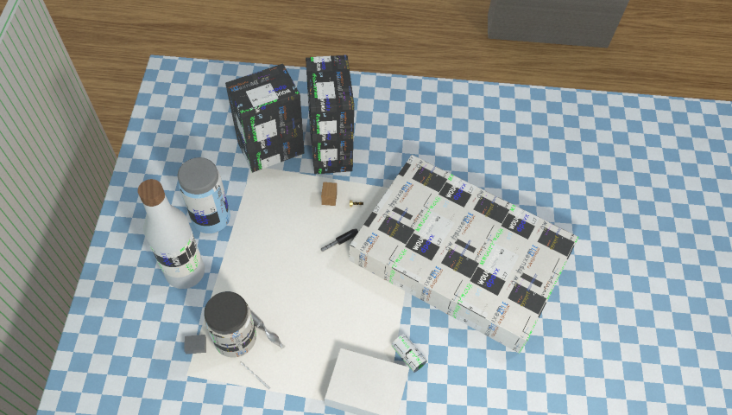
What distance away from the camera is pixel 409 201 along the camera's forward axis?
3.585ft

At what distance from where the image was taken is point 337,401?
0.946 m

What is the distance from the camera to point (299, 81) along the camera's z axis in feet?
4.195

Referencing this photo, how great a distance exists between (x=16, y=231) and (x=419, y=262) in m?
0.689

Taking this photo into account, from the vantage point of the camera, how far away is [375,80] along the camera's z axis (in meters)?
1.285

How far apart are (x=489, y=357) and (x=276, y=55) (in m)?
1.435

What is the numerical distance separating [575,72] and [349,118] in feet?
4.450

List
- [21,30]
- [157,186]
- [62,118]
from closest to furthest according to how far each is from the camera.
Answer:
1. [157,186]
2. [21,30]
3. [62,118]

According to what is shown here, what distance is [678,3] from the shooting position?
2.373 metres

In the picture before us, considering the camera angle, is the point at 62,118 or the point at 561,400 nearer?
the point at 561,400

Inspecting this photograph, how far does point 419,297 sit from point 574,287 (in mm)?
240

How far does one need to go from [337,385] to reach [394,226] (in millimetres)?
254

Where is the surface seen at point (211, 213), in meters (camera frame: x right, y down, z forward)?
(-0.232, 0.010, 1.059)

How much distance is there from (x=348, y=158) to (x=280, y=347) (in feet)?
1.069

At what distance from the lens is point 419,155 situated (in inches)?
47.35

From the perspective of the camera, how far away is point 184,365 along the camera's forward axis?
100.2 cm

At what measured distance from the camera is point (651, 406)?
992mm

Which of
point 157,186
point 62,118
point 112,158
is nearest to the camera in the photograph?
point 157,186

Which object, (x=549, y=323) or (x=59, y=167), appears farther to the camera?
(x=59, y=167)

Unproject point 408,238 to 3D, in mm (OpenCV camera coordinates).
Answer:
(64, 46, 1059)

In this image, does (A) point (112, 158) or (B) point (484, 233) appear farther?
(A) point (112, 158)

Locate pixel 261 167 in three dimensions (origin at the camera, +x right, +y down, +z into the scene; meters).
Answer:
(-0.173, -0.067, 1.173)

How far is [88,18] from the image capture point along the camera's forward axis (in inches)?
88.72
